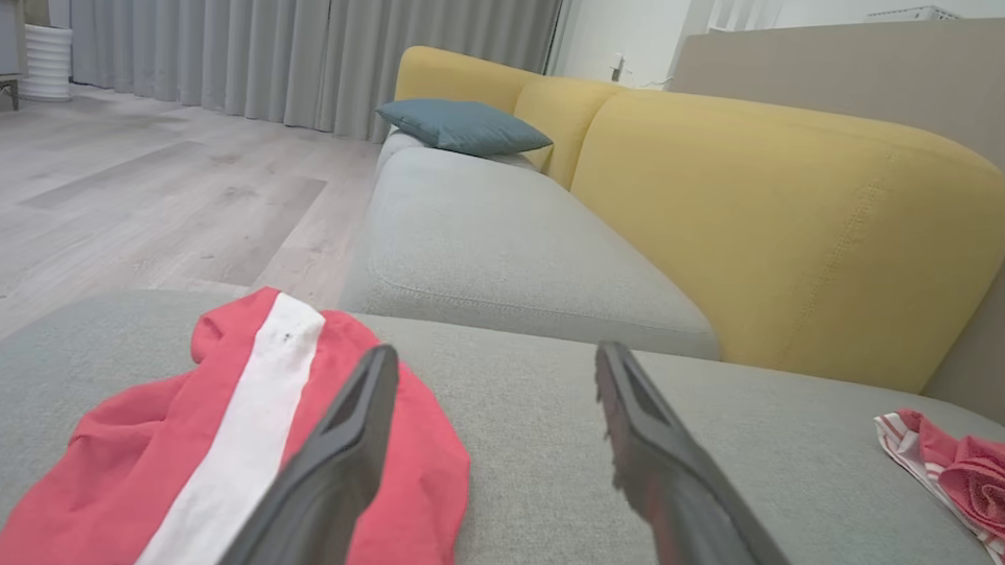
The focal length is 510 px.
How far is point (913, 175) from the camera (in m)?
0.633
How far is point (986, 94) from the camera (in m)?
0.775
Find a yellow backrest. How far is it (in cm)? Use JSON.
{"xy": [821, 220], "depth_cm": 68.6}
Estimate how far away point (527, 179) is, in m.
1.452
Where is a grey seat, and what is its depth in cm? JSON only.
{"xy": [487, 254], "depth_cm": 75.6}
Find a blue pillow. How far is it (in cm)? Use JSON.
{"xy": [459, 126], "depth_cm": 166.3}
